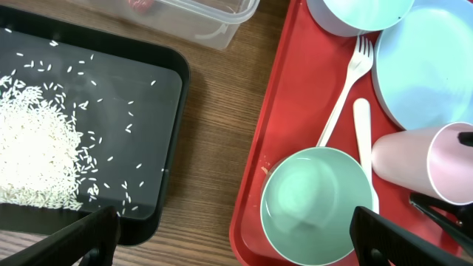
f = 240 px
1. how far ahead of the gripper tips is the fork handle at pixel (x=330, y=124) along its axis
19.0 centimetres.
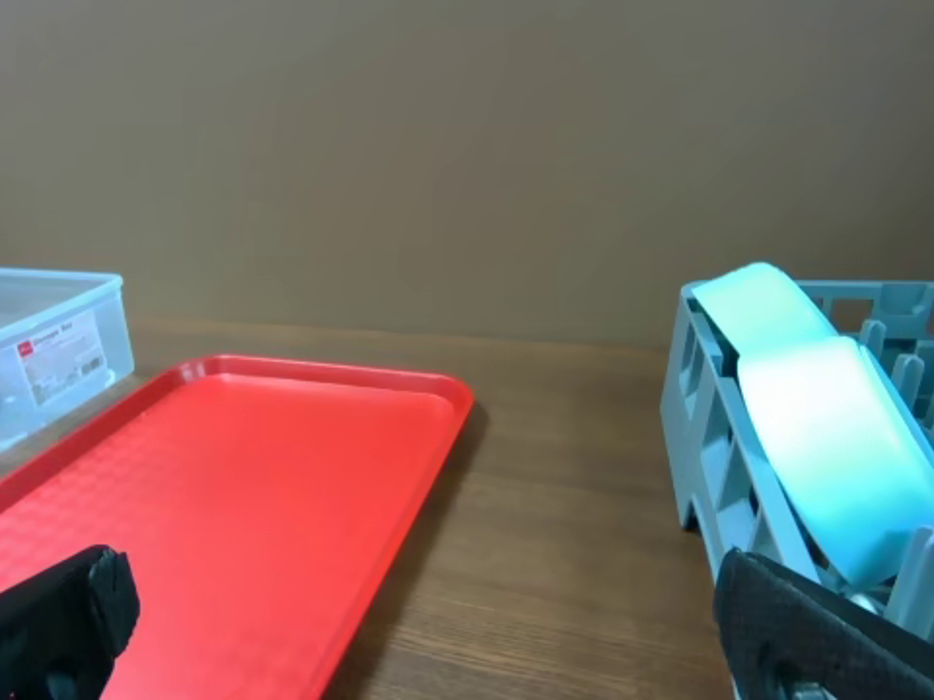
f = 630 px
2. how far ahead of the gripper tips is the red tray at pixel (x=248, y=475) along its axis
30.3 centimetres.
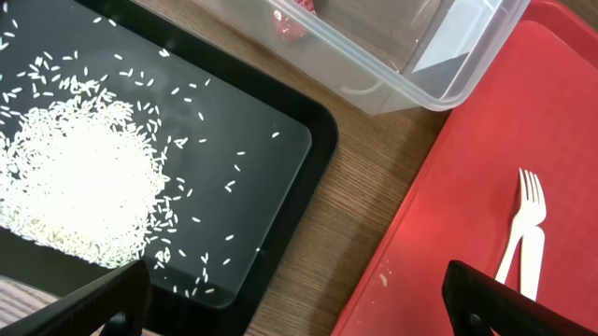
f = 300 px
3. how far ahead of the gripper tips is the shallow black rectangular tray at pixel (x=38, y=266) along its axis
8.0 centimetres.
